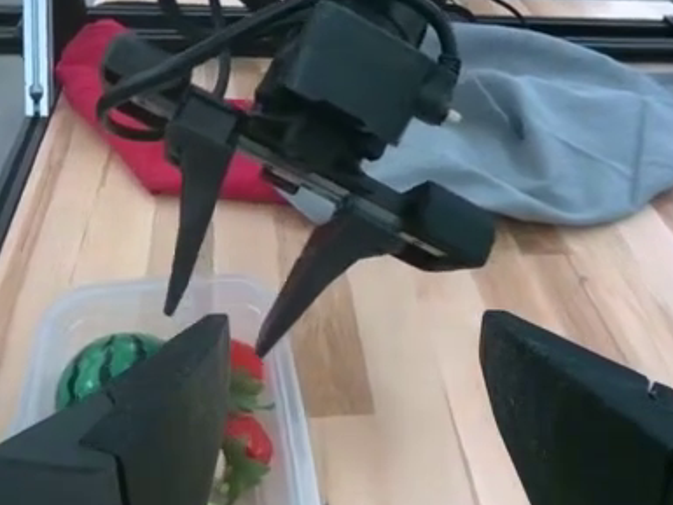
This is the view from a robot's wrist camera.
Q: how far between the spot at pixel (575,273) and the spot at pixel (380,72)
1) 0.13 m
2) 0.28 m
A: 2
Q: At what distance from the camera does the spot at pixel (575,273) appear?
1) 0.41 m
2) 0.74 m
3) 0.23 m
A: 1
Q: The spot at pixel (380,72) — depth?
1) 0.67 m
2) 0.10 m
3) 0.19 m
4) 0.36 m
A: 3
Q: Camera distance of the spot at pixel (553,95)?
1) 0.52 m
2) 2.28 m
3) 1.09 m
A: 1
Q: Let me know the depth of the spot at pixel (0,387).
1) 1.10 m
2) 0.58 m
3) 0.30 m
4) 0.16 m
A: 3
Q: Taking depth into account, what's the distance between the spot at pixel (619,189) and the spot at pixel (553,95)?
1) 0.11 m
2) 0.21 m
A: 1
Q: Work out how far the spot at pixel (472,327) is from the camera's viewpoint.
1) 0.21 m
2) 0.37 m
A: 2
